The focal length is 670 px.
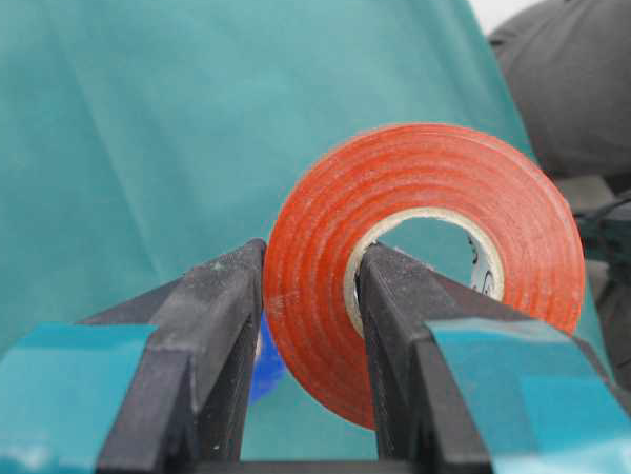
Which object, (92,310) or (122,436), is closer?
(122,436)

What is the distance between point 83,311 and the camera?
0.419 metres

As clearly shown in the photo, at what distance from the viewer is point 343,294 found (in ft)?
0.492

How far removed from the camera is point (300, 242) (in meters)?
0.148

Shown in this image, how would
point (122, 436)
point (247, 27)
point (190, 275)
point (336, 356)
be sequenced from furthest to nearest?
point (247, 27), point (336, 356), point (190, 275), point (122, 436)

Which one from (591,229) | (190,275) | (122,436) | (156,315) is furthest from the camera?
(591,229)

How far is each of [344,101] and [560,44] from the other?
0.363m

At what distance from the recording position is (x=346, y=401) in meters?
0.155

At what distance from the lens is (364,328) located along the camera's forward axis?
0.144 metres

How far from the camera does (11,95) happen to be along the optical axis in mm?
418

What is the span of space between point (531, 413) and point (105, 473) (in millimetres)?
47

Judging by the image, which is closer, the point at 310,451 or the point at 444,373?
the point at 444,373

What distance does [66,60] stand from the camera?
1.367ft

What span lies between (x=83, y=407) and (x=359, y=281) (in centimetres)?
8.4

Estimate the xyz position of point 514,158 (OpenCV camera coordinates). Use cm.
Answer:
(4.2, -1.7, 14.3)

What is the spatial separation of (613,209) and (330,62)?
197mm

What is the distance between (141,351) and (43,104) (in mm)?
376

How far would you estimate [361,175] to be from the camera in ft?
0.477

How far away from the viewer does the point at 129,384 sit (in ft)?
0.269

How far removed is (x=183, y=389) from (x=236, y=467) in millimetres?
13

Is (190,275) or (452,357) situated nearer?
(452,357)

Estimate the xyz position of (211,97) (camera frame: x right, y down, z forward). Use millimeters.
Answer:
(-64, -87, 417)

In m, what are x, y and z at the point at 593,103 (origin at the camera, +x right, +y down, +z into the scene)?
(0.270, -0.129, 0.655)
